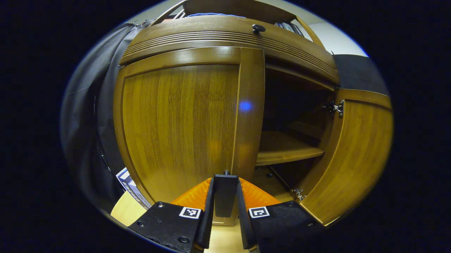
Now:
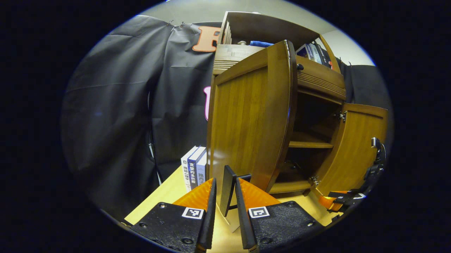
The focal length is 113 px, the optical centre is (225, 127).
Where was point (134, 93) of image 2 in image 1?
[80, 101]
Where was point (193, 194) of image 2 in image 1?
on the gripper
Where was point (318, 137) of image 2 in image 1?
[300, 140]
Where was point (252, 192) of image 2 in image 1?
on the gripper
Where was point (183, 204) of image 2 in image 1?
on the gripper
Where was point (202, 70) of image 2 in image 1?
hidden
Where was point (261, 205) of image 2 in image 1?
on the gripper
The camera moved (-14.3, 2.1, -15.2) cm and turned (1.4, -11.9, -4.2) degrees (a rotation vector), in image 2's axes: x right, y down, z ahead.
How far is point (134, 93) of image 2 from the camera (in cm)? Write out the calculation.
In image 1: (80, 101)
Lens distortion: too large to triangulate
Estimated depth: about 39.7 cm
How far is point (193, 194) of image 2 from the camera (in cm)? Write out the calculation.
In image 1: it moves with the camera, so can't triangulate
Estimated depth: about 9.1 cm
